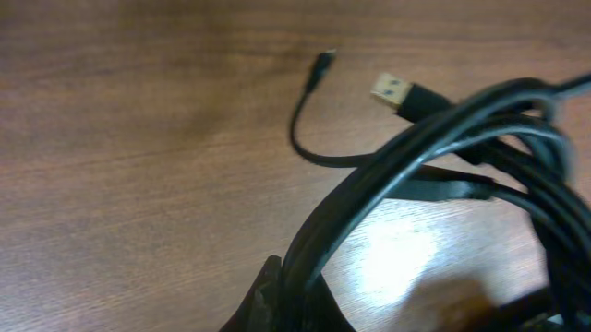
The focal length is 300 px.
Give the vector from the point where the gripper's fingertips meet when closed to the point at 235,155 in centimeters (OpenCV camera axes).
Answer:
(-5.0, -4.3, 15.3)

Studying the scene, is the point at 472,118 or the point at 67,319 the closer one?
the point at 472,118

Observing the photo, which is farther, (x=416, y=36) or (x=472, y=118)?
(x=416, y=36)

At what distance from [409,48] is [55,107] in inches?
12.13

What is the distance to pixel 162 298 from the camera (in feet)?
0.766

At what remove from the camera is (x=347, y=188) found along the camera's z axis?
0.251ft

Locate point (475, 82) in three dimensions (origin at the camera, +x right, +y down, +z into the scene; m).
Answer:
(0.201, -0.094, 0.333)

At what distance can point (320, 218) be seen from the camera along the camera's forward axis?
7.7 cm

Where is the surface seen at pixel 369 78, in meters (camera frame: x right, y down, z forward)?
(0.071, -0.085, 0.288)

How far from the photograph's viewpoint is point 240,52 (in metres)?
0.247

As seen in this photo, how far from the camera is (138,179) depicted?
0.225 m

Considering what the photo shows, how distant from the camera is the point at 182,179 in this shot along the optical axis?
23.5 centimetres

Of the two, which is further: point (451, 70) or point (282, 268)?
point (451, 70)

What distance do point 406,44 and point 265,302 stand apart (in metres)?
0.305

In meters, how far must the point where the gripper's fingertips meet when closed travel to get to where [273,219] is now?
0.168

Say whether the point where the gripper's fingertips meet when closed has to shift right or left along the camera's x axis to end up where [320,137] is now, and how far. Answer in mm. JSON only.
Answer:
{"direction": "right", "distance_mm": 23}

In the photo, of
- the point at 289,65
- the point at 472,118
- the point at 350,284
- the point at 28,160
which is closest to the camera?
the point at 472,118

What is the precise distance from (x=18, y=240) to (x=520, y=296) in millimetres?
514

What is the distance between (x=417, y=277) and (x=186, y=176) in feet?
0.838

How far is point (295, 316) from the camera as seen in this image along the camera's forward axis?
0.068 m

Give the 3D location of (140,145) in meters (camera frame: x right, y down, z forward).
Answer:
(-0.117, -0.016, 0.225)

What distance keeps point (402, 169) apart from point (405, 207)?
0.253 metres

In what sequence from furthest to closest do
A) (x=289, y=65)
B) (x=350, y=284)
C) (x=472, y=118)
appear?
(x=350, y=284), (x=289, y=65), (x=472, y=118)

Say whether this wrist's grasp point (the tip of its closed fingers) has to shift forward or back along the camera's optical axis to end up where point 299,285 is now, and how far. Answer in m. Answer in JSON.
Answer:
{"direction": "back", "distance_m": 0.023}

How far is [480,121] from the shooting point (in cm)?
8.5

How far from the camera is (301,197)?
26.9 centimetres

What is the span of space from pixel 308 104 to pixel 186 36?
0.372ft
